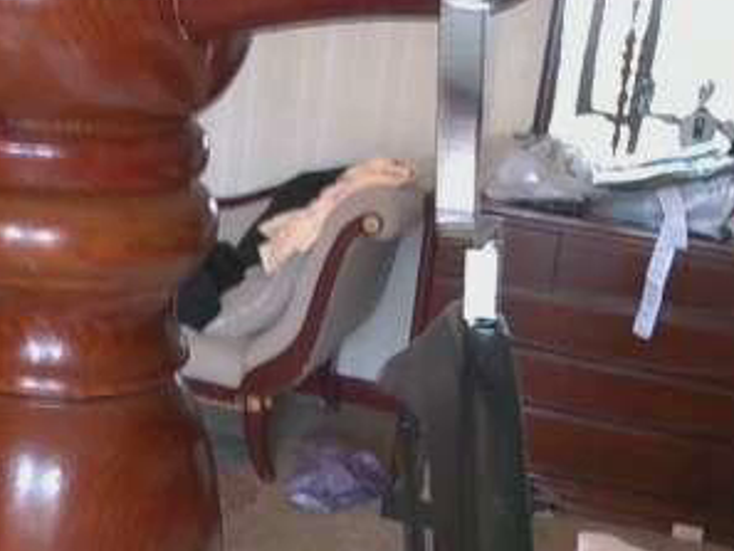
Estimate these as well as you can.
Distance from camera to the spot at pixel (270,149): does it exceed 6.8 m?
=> No
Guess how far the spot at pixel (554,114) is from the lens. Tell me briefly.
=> Roughly 3.14 m from the viewpoint.
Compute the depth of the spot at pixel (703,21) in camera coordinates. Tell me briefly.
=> Looks like 2.98 m.
